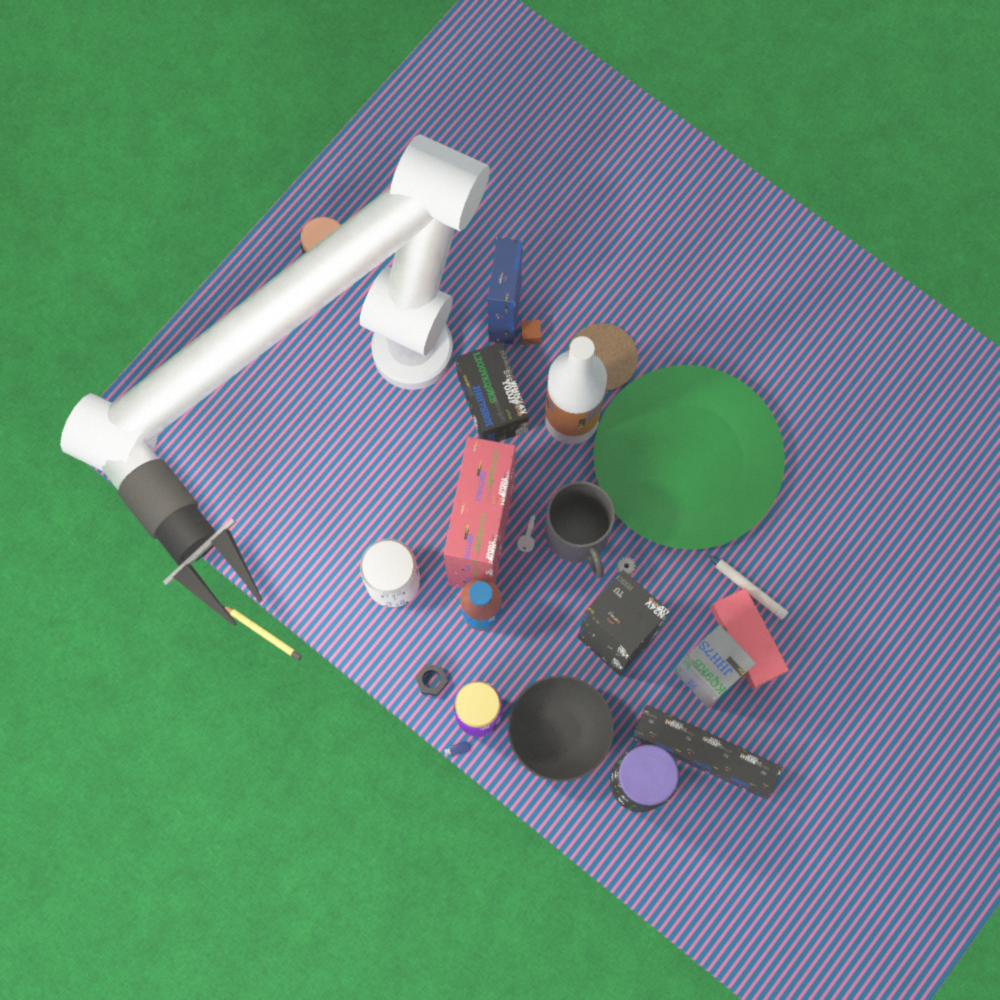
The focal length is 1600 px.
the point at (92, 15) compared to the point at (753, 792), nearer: point at (753, 792)
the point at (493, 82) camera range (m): 2.38
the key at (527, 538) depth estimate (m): 2.21
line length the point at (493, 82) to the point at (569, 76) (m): 0.11
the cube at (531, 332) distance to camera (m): 2.26
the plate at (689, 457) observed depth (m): 2.24
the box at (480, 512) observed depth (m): 2.01
